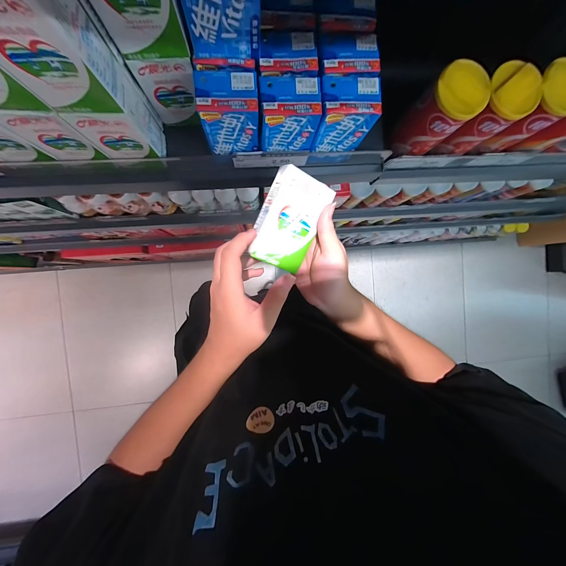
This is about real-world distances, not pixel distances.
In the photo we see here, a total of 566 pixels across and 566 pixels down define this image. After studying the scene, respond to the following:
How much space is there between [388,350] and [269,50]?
0.373m

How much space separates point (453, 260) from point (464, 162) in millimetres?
1475

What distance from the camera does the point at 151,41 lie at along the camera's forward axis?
22.1 cm

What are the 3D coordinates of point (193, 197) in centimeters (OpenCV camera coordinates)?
(-19.4, -18.7, 52.4)

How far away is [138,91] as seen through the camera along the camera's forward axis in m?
0.267

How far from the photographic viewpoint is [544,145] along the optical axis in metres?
0.370

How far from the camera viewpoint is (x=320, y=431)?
7.98 inches

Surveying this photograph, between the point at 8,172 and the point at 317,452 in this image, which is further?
the point at 8,172

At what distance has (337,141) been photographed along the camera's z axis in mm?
312

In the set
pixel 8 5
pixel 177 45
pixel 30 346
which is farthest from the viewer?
pixel 30 346

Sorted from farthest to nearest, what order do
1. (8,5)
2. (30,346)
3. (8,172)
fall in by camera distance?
1. (30,346)
2. (8,172)
3. (8,5)

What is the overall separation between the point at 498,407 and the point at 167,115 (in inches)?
19.96

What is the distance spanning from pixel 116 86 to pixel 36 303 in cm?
177.1

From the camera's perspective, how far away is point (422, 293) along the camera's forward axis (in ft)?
5.146

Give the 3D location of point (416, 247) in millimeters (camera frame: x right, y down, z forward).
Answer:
(868, -230, 1564)

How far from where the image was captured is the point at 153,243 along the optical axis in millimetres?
985

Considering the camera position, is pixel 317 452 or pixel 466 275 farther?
pixel 466 275

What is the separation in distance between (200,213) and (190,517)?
21.88 inches

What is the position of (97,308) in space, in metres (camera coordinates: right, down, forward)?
(-1.139, 0.158, 1.480)

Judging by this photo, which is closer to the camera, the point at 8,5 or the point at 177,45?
the point at 8,5

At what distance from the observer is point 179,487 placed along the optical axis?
0.620 ft

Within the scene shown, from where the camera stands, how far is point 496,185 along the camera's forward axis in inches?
23.91

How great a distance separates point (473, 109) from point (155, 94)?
1.226 feet
